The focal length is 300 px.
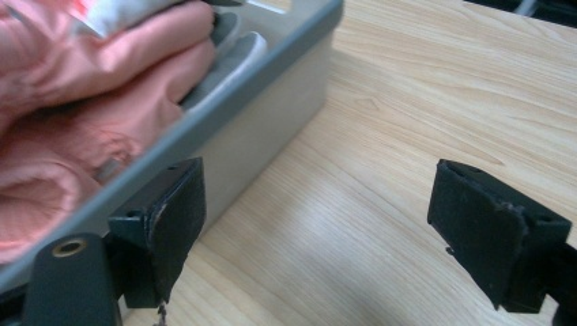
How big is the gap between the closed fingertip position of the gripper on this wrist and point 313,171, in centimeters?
9.3

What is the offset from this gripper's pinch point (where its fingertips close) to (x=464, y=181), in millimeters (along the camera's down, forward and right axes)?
(-1, -33, 39)

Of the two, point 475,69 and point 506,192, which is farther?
point 475,69

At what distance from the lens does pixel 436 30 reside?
286 millimetres

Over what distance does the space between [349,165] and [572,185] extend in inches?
5.47

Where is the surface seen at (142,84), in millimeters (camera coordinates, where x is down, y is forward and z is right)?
(-40, 151, -75)

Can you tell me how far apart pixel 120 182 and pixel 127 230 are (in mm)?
54

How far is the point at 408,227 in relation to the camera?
0.18 m

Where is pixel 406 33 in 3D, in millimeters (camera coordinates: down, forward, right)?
(-126, 287, 115)

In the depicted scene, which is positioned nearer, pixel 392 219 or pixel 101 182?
pixel 101 182

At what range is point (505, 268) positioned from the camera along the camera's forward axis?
6.6 centimetres

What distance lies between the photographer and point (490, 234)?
7.1 cm

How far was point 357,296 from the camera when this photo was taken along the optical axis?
15.9cm

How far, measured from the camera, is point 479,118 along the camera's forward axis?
221 millimetres

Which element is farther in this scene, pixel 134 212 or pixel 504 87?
pixel 504 87

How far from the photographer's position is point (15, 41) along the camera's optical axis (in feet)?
0.33

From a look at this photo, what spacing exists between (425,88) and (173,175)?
0.741ft

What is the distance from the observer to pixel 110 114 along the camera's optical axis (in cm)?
14.2

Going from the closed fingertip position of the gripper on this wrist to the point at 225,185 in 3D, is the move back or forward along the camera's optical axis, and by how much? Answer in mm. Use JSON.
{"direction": "forward", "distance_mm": 60}

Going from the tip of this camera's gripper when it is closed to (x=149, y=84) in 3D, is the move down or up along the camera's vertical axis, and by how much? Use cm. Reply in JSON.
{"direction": "up", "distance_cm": 4.7}

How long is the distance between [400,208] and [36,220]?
0.609 feet

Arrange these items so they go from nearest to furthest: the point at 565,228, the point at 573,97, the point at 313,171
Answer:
the point at 565,228
the point at 313,171
the point at 573,97

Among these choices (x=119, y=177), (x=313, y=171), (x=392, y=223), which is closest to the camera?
(x=119, y=177)

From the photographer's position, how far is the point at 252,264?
0.17 m

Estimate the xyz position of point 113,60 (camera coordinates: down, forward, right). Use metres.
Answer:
(-0.045, 0.129, -0.077)

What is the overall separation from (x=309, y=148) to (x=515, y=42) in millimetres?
222

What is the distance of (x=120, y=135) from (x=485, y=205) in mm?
148
